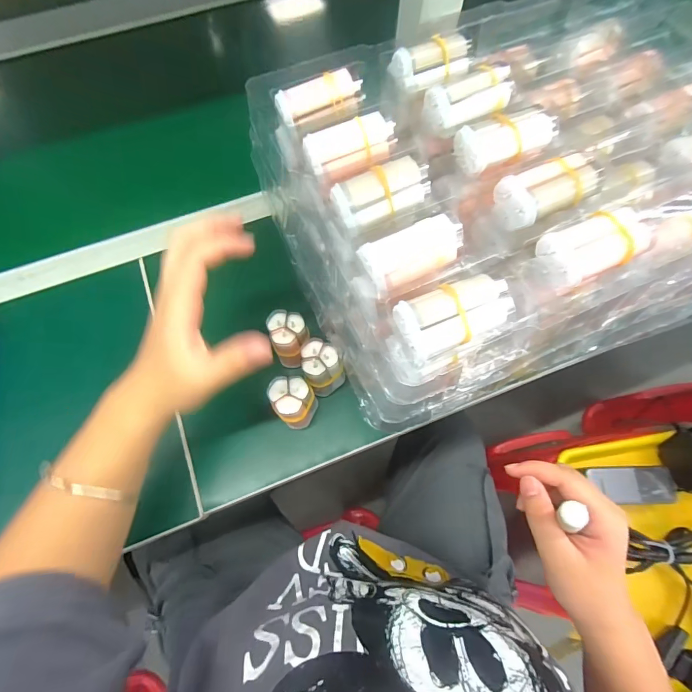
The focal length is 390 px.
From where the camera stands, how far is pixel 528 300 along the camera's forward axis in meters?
0.275

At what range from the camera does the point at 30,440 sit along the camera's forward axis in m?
0.433

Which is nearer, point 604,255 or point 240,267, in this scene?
point 604,255

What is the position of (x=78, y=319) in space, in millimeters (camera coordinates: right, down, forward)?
(-320, -31, 463)

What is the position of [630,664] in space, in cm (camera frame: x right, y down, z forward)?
(19.6, 22.0, 26.7)

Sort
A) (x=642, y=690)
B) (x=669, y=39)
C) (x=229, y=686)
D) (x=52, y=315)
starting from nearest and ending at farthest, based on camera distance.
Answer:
(x=229, y=686) < (x=642, y=690) < (x=669, y=39) < (x=52, y=315)

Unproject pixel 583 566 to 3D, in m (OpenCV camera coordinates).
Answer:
(0.166, 0.155, 0.272)

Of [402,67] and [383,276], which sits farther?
[402,67]

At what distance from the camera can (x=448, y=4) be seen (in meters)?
0.335

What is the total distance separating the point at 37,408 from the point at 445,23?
0.572m

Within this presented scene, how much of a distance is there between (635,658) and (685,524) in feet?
1.518

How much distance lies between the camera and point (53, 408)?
451 millimetres

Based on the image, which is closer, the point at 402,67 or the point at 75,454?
the point at 75,454

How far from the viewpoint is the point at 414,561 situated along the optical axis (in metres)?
0.403

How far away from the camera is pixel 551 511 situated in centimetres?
28.0

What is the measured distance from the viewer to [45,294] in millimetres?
435

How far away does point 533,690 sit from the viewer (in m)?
0.218

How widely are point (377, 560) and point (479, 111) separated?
1.349 feet

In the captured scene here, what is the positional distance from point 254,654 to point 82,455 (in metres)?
0.172

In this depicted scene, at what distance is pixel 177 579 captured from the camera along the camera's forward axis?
0.484m

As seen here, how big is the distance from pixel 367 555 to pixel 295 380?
20.0 cm

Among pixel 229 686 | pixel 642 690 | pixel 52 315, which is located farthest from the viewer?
pixel 52 315

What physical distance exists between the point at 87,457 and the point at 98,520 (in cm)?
4.5
